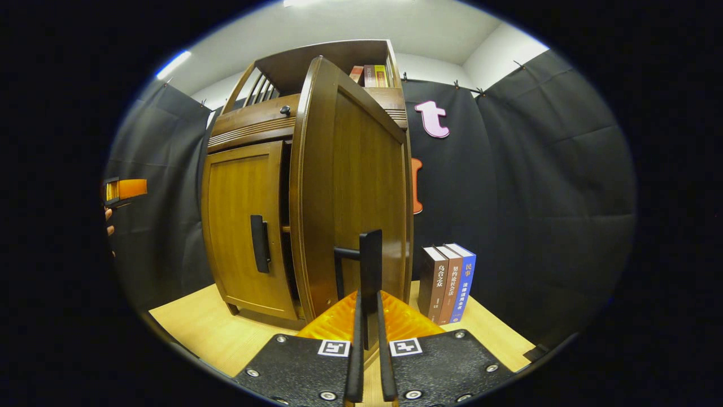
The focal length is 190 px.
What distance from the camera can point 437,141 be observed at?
0.879 meters

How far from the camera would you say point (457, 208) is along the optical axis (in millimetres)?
875

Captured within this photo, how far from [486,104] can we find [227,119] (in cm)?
138.0

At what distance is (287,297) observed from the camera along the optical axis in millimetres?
387

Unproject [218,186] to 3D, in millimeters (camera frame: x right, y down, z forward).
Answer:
(-391, -65, 369)

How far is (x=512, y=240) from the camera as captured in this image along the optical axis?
0.711 m

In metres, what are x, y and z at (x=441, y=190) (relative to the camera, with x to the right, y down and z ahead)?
(0.415, -0.103, 0.885)

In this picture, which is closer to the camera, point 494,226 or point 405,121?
point 405,121

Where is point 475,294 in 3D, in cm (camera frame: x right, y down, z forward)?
(69.0, 60.6, 83.6)

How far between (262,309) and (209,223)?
1.062ft

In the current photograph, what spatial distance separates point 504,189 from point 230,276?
4.231 ft

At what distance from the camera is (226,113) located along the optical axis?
0.388 m

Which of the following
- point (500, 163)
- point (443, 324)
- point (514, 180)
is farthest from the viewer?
point (500, 163)

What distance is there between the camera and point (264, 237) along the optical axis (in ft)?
1.160

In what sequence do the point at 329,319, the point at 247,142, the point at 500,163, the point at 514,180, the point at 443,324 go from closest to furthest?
the point at 329,319 < the point at 247,142 < the point at 443,324 < the point at 514,180 < the point at 500,163

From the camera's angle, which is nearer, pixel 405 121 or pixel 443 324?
pixel 405 121

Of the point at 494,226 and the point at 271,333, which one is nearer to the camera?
the point at 271,333

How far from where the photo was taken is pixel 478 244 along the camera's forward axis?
33.51 inches

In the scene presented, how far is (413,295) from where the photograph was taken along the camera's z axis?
672 millimetres

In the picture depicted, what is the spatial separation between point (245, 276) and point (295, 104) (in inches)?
20.81

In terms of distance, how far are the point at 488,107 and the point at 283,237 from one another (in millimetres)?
1350

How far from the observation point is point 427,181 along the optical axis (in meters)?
0.894

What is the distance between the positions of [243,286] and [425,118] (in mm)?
1191
